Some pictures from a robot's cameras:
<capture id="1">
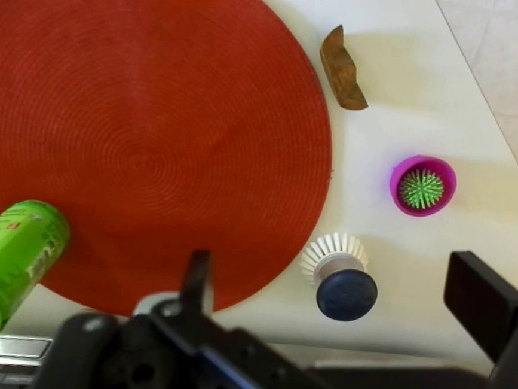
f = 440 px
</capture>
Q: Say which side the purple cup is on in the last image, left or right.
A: Right
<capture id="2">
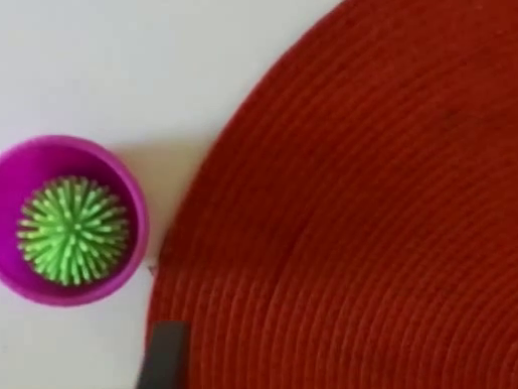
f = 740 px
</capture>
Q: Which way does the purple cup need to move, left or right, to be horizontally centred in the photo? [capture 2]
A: Right
